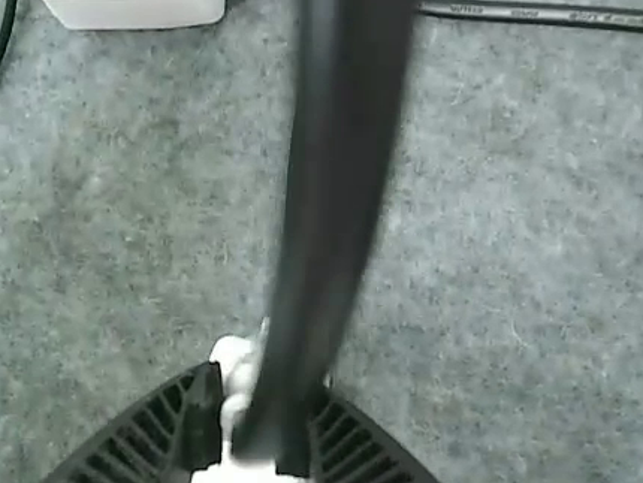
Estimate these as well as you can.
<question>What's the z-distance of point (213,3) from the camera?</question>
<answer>Around 194 millimetres.</answer>
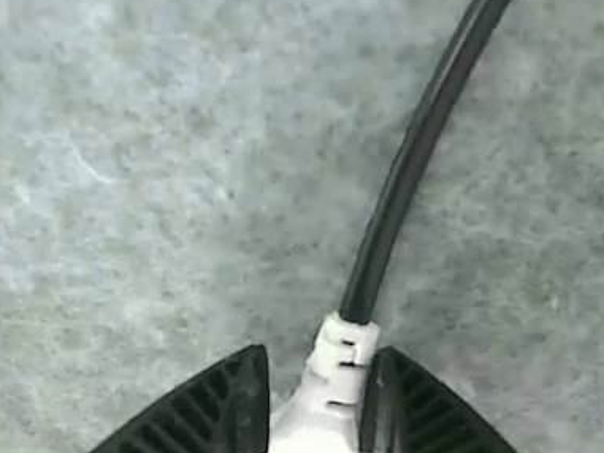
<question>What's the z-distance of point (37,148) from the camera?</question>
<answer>Around 131 millimetres.</answer>
